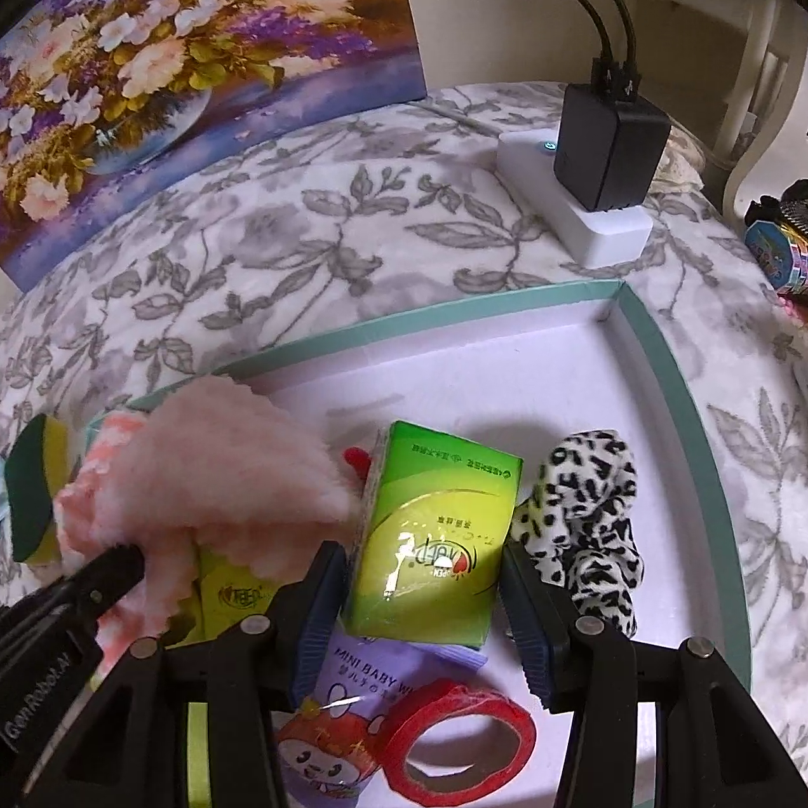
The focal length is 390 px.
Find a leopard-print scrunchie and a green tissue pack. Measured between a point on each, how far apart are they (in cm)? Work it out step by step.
Leopard-print scrunchie: at (589, 508), depth ~ 11.9 cm
Green tissue pack: at (436, 533), depth ~ 10.8 cm
Gap across the image ~ 5.1 cm
Depth gap = 11.9 - 10.8 = 1.1 cm
Straight-line distance = sqrt(gap across the image**2 + depth gap**2) = sqrt(5.1**2 + 1.1**2) = 5.2 cm
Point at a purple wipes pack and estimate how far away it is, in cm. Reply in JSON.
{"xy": [341, 718], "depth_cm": 11.1}
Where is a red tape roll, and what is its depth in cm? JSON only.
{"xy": [462, 744], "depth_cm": 12.7}
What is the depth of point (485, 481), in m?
0.11
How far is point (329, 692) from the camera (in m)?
0.11
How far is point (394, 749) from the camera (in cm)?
10.1
